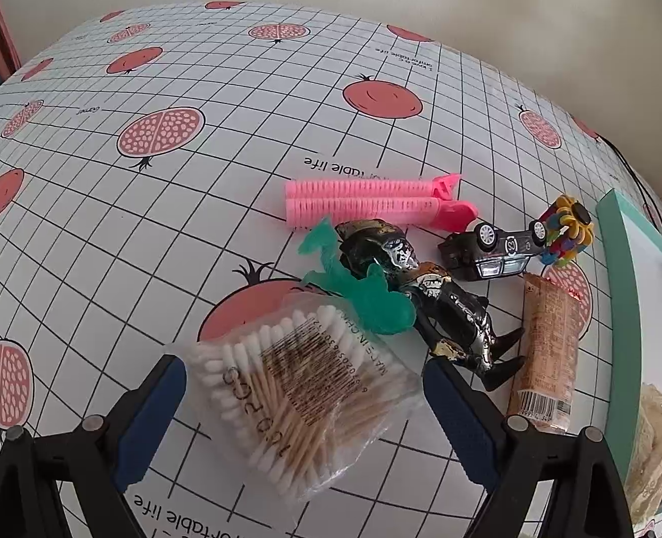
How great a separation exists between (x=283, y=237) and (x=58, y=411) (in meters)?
0.160

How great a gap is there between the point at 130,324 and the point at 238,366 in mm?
71

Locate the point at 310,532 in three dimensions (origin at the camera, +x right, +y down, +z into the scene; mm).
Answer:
(-6, 118, 102)

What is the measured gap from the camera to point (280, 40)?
0.900ft

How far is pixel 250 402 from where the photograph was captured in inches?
4.11

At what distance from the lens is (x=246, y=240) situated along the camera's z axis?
16.1cm

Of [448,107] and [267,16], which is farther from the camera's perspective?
[267,16]

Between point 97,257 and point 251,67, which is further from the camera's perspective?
point 251,67

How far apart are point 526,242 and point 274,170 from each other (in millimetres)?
155

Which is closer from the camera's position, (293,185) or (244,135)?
(293,185)

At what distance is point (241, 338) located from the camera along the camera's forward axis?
0.371 feet

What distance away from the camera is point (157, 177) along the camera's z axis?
173 mm

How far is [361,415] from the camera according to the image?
10.9 cm

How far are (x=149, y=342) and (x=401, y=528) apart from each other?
153 mm

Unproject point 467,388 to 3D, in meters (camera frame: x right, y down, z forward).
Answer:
(0.044, 0.037, 0.086)

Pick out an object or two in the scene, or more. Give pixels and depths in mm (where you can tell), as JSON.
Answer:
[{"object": "orange snack packet", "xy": [546, 344], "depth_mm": 130}, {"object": "multicoloured block toy", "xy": [563, 229], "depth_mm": 164}, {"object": "teal-rimmed tray", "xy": [631, 239]}, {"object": "counter", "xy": [153, 207], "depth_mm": 162}, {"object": "black toy car", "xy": [491, 249], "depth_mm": 142}]

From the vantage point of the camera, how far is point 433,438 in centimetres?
12.8

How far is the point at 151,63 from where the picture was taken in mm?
241
